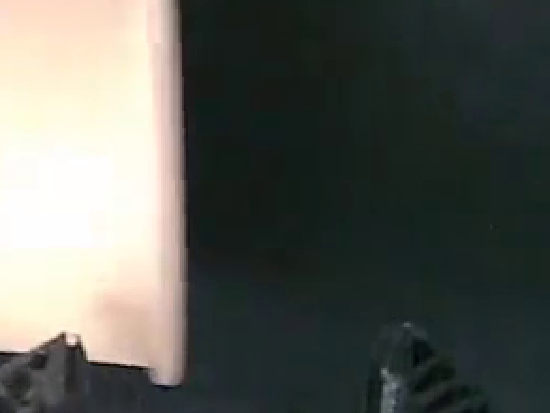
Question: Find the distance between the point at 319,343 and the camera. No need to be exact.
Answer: approx. 20 cm

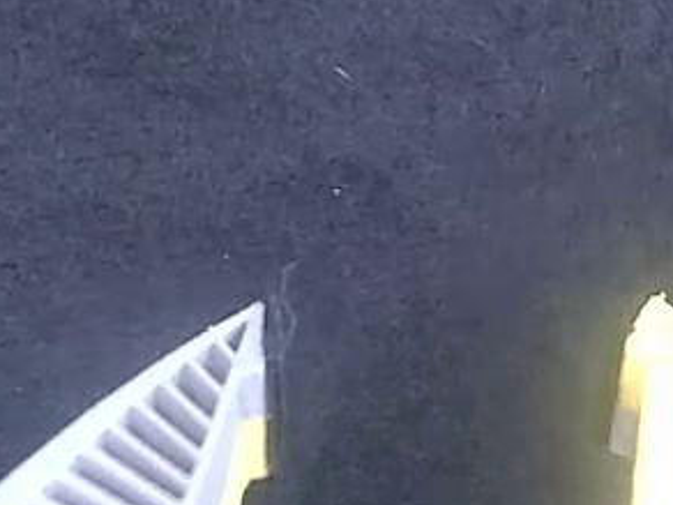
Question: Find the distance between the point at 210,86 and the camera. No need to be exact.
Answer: approx. 16 cm

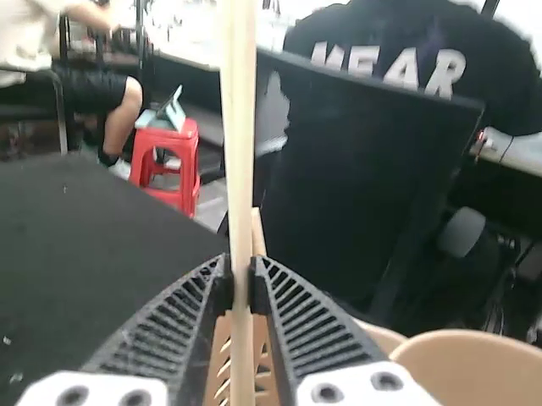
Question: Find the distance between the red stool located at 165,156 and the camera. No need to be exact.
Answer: approx. 134 cm

